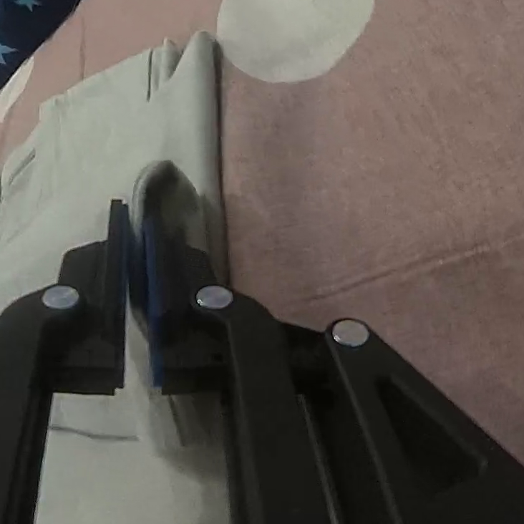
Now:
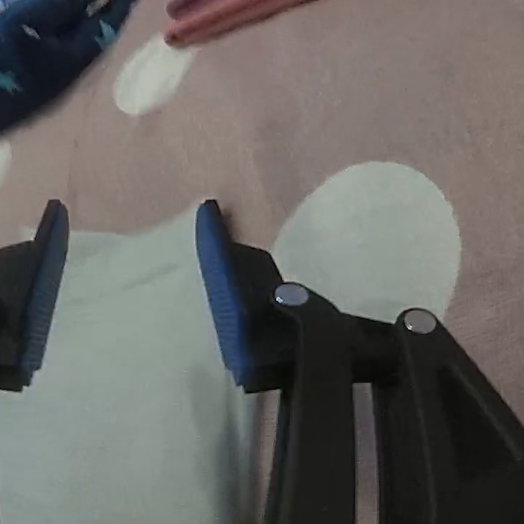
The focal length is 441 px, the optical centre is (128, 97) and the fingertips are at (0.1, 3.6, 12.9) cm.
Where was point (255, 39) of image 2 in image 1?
out of view
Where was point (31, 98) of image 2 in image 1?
[51, 14]
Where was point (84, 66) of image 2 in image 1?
out of view
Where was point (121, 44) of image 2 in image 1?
out of view
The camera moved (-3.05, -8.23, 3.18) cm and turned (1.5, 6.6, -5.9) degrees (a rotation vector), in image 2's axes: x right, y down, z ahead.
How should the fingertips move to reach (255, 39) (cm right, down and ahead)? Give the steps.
Same point in image 1: out of view, so can't triangulate
Depth ≈ 22.3 cm
Right of the camera ≈ 6.7 cm
Down from the camera ≈ -3.1 cm
From the fingertips = (right, down, depth) - fingertips = (6.7, -3.1, 22.3) - (0.1, 3.6, 12.9) = (6.6, -6.7, 9.4) cm
Between the fingers? no
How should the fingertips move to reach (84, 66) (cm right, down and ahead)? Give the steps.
Same point in image 1: out of view, so can't triangulate
Depth ≈ 37.4 cm
Right of the camera = (x - centre x) × depth / focal length = (84 - 128) × 37.4 / 441 = -3.7 cm
Down from the camera = (y - centre y) × depth / focal length = (66 - 97) × 37.4 / 441 = -2.6 cm
From the fingertips = (right, down, depth) - fingertips = (-3.7, -2.6, 37.4) - (0.1, 3.6, 12.9) = (-3.8, -6.2, 24.5) cm
Between the fingers? no
